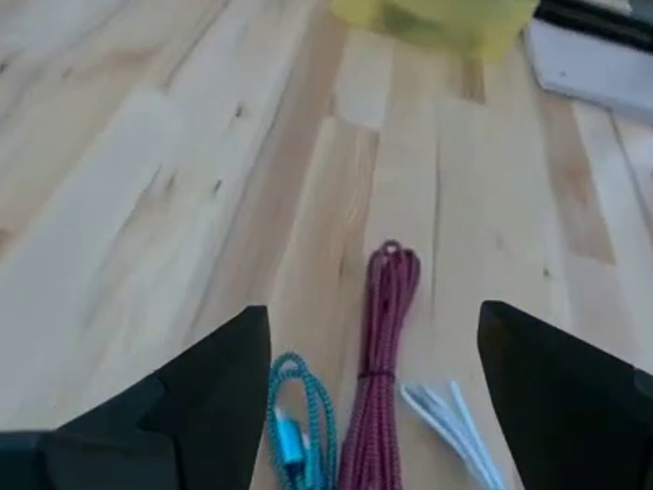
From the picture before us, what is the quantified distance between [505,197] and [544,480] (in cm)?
32.3

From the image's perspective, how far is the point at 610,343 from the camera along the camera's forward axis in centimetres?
31.5

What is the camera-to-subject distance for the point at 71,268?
0.260m

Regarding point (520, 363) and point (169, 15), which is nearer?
point (520, 363)

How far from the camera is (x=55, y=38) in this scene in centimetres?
37.3

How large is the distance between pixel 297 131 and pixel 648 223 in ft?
0.901

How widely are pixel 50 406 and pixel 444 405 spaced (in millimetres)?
174

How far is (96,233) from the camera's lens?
0.277m

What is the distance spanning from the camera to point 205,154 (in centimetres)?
33.5

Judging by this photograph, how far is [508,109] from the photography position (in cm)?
46.3

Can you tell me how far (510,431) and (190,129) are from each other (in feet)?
0.986

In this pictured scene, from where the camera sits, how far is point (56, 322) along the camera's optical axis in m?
0.240

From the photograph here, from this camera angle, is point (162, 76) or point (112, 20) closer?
point (162, 76)

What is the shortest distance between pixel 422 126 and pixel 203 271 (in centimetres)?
22.2

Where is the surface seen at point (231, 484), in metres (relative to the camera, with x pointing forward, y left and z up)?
(0.078, 0.014, -0.035)

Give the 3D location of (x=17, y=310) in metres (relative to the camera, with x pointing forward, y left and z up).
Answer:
(0.239, 0.139, -0.030)

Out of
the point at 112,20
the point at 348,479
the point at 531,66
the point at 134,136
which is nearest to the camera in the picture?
the point at 348,479

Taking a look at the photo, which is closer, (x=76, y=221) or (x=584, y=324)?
(x=76, y=221)

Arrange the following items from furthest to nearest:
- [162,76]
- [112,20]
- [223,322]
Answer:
[112,20] → [162,76] → [223,322]

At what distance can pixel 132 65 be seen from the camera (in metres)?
0.376

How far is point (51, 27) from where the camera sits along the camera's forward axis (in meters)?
0.382

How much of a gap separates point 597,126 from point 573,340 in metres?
0.464

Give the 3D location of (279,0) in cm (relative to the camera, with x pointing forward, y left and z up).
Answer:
(49.2, 4.4, 22.8)
